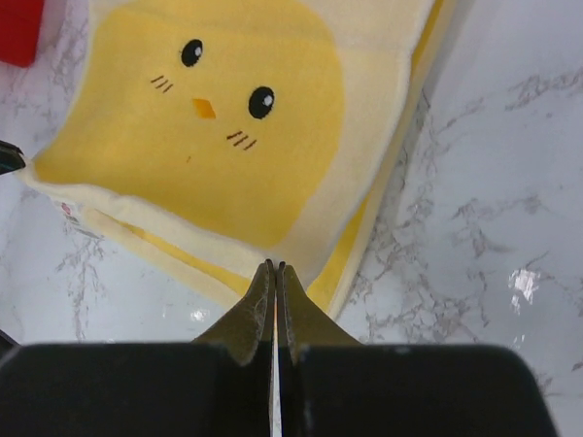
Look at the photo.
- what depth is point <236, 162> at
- From the look of it, point <236, 162> is 23.6 centimetres from the camera.
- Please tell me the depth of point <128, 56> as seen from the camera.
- Point <128, 56> sits 28.3 centimetres from the camera.
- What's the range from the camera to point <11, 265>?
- Point <11, 265> appears at a camera distance of 38.3 centimetres.
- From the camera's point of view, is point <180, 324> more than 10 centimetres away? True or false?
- True
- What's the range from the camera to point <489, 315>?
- In this image, the depth of point <489, 315> is roughly 18.5 centimetres.
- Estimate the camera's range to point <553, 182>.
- The camera is separated from point <553, 182> by 17.4 centimetres.
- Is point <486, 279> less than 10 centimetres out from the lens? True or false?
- False
